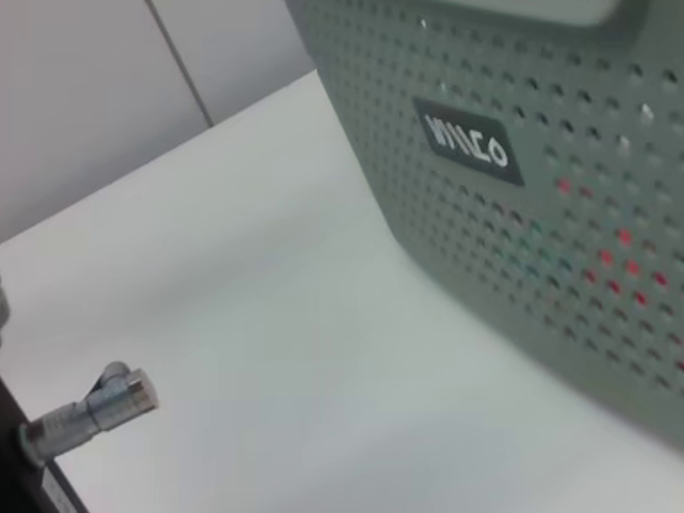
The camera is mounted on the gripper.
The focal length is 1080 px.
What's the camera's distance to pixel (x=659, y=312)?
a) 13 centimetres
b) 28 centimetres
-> b
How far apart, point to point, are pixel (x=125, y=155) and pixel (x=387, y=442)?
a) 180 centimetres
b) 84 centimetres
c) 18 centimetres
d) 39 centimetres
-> d
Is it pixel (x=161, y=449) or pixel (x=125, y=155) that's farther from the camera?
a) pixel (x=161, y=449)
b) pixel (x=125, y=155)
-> b
